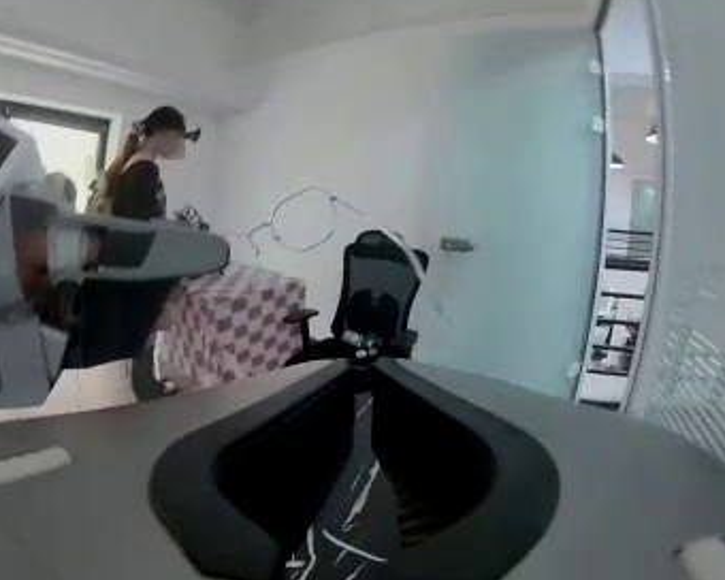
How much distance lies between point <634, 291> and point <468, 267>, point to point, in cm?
112 cm
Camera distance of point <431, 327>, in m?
2.22 m
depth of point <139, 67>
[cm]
213 cm
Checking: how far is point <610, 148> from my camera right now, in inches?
58 in
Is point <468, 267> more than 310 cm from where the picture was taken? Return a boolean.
False
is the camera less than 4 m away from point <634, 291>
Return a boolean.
True
